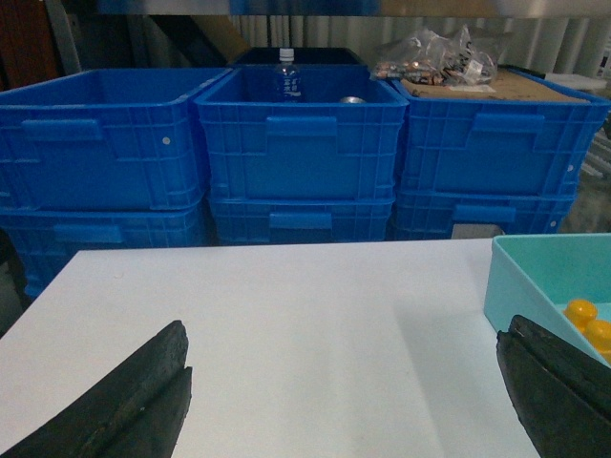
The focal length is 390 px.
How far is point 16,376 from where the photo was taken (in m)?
0.393

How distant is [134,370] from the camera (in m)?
0.079

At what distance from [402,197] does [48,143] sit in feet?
1.800

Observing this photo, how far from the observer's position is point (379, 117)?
1.864ft

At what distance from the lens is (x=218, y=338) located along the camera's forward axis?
441 millimetres

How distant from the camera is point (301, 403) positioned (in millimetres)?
365

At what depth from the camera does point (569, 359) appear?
79mm

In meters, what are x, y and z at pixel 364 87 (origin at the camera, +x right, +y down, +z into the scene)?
(0.115, -0.359, 0.907)

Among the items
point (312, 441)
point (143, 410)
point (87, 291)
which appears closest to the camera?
point (143, 410)

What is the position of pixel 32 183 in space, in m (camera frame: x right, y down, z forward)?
(-0.419, -0.083, 0.569)

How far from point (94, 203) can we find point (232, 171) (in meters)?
0.213

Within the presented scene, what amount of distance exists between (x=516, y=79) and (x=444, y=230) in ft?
1.327

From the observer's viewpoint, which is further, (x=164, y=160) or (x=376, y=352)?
(x=164, y=160)

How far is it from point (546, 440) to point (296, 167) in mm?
549

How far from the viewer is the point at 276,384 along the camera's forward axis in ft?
1.261

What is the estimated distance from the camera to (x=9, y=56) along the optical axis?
80.0 centimetres

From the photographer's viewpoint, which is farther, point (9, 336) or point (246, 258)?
point (246, 258)
